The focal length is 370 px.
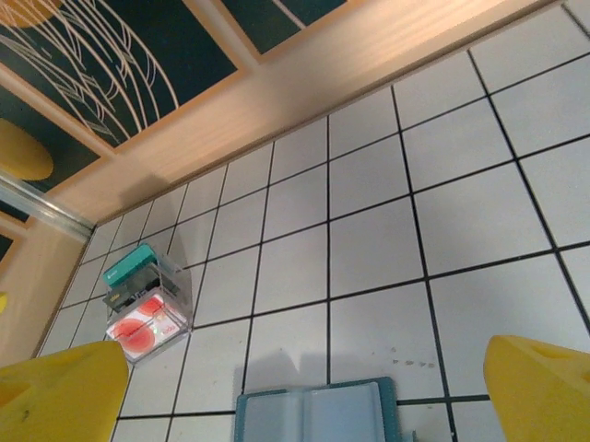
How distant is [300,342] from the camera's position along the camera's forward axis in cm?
36.3

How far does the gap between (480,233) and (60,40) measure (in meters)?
0.609

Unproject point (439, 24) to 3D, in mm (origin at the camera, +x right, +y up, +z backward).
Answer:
(188, 261, -469)

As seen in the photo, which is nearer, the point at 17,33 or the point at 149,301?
the point at 149,301

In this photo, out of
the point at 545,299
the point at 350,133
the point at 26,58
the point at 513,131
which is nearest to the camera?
the point at 545,299

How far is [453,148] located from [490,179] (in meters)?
0.060

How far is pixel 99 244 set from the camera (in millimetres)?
769

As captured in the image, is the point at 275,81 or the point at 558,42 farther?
the point at 275,81

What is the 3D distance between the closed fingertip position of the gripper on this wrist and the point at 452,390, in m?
0.226

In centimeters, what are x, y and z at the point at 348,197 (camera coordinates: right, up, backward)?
(6.4, 3.2, -43.2)

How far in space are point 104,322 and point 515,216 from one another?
597 mm

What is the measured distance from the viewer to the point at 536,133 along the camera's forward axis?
33.9 cm

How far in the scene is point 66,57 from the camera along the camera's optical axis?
21.34 inches

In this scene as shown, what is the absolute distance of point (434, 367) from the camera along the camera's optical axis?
0.282 m

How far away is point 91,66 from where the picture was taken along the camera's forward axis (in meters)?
0.552

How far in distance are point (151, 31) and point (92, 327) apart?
18.61 inches

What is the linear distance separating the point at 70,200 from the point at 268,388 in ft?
2.298

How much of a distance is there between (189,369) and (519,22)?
1.888 feet

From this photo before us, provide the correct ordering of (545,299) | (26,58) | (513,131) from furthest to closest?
1. (26,58)
2. (513,131)
3. (545,299)

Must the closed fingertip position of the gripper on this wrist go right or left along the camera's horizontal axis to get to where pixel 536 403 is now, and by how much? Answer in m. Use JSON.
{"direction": "right", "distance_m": 0.047}

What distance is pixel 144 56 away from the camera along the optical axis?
534mm

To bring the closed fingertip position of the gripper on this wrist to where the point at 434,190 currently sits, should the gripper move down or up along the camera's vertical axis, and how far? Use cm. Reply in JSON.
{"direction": "up", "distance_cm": 7.0}

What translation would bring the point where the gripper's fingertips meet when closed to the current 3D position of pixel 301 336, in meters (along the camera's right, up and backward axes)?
(0.005, -0.078, -0.273)

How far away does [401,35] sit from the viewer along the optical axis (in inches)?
19.05

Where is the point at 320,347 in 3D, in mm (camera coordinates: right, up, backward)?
(24, -117, -347)

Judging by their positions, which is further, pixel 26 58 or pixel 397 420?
pixel 26 58

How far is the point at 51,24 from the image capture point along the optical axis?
50.5 centimetres
